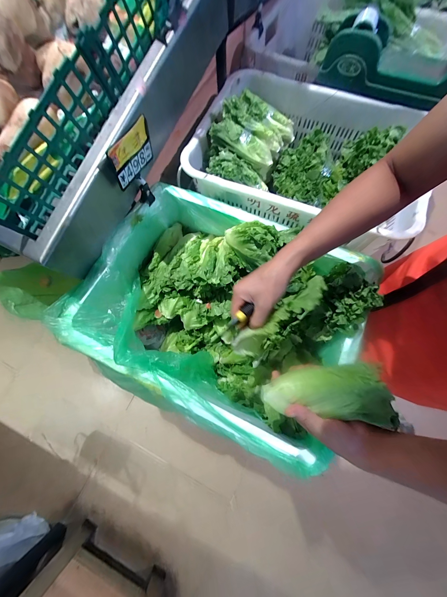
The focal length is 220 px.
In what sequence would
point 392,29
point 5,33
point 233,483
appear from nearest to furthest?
point 5,33 → point 392,29 → point 233,483

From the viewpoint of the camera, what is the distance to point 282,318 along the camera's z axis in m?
0.30

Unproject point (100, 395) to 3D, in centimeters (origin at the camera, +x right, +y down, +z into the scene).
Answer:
(-60.9, 48.0, 106.7)

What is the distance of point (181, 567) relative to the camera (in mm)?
830

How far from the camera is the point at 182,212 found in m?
0.60

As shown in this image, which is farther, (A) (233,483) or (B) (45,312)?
(A) (233,483)

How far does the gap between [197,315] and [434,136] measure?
0.53 meters

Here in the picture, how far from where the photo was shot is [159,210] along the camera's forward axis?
0.56 m

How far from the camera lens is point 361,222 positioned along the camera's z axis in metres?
0.30

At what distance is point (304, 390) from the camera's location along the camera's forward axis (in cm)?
27.2

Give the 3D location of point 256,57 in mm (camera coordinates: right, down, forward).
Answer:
(102, -737, 659)

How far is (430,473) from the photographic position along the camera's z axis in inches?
9.52

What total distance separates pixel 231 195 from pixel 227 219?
0.08 m

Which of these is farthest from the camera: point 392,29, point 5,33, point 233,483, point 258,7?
point 233,483

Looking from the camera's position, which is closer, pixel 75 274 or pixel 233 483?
pixel 75 274

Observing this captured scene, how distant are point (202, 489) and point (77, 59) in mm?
1347

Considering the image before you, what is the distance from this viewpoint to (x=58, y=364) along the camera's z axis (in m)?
1.11

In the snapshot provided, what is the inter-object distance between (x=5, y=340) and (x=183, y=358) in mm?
1167

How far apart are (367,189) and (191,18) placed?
53.7 cm

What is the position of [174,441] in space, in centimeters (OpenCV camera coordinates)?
(-22.3, 64.6, 97.9)

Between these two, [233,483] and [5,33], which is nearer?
[5,33]

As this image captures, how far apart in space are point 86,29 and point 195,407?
695 millimetres

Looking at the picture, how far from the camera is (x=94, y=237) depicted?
1.547 feet
